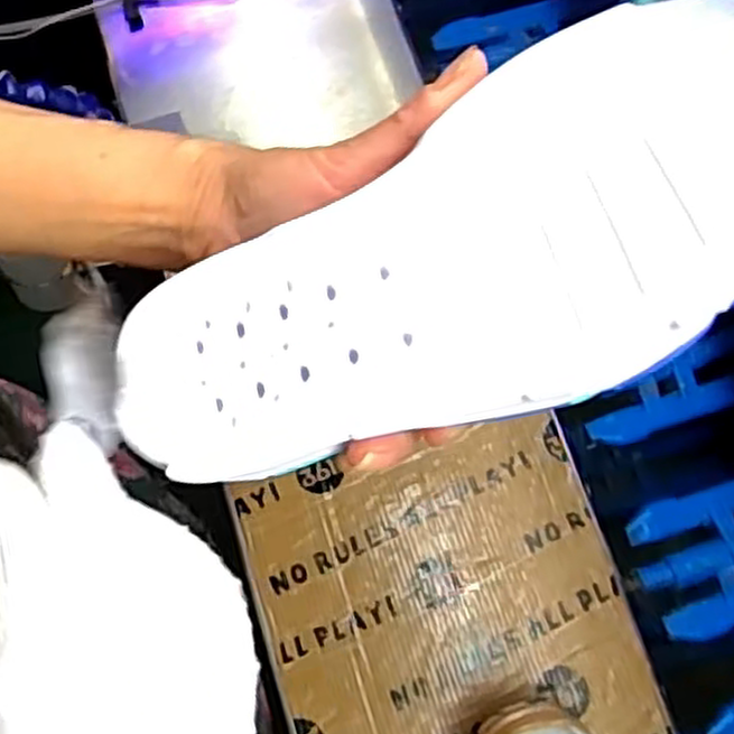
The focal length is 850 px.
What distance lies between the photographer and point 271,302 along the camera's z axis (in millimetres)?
300

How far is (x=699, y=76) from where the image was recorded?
0.756 ft

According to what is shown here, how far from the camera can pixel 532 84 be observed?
24.6 cm

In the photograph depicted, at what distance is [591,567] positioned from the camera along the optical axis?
0.597 m

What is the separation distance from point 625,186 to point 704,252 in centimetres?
2.9

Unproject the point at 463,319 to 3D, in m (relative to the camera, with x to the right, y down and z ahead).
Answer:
(0.030, -0.015, 0.273)

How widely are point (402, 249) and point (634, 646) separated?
419 mm

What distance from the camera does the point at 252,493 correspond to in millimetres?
597

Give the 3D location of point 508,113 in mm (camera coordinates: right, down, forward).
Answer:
(42, -75, 251)

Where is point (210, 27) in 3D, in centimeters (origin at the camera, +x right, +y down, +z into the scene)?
(-13.0, -28.2, 68.4)

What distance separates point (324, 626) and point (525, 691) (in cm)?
13.6

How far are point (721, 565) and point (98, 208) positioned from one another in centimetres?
50.9

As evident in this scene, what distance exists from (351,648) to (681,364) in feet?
1.049

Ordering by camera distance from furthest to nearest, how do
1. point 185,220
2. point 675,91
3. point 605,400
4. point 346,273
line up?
point 605,400, point 185,220, point 346,273, point 675,91

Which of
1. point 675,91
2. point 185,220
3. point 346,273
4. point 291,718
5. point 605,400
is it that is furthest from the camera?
point 605,400

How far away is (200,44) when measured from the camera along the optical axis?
68.9 centimetres

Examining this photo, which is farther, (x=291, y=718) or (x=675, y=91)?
(x=291, y=718)

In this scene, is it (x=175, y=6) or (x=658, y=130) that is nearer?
(x=658, y=130)

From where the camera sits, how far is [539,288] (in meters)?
0.261

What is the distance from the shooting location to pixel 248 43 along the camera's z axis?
68.9cm

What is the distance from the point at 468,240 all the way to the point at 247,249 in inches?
3.01

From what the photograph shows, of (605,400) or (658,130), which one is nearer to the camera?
(658,130)

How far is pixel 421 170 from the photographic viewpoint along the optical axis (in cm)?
26.5
